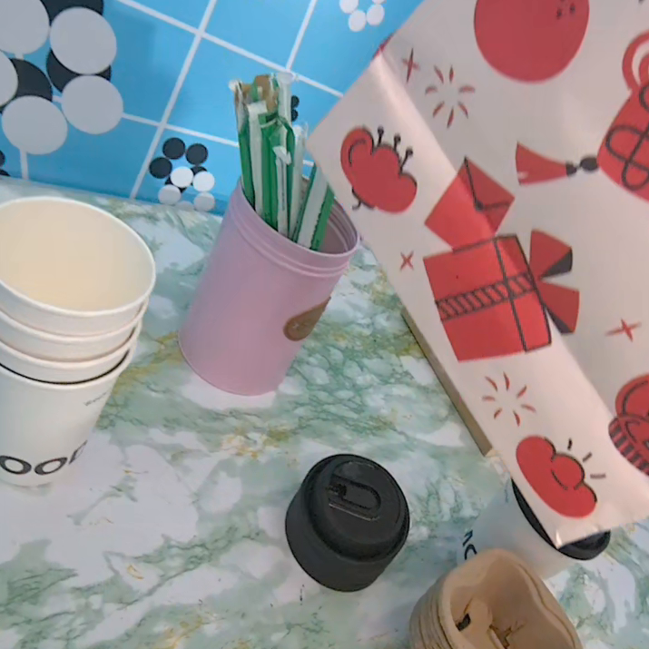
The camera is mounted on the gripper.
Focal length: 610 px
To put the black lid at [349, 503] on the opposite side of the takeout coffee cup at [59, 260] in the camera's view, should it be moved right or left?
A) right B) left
B
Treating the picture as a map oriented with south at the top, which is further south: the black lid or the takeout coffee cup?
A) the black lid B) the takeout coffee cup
B
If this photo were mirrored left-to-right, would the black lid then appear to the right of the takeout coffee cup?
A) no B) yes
A
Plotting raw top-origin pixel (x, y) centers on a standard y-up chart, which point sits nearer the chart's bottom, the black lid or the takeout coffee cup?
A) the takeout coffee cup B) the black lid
A
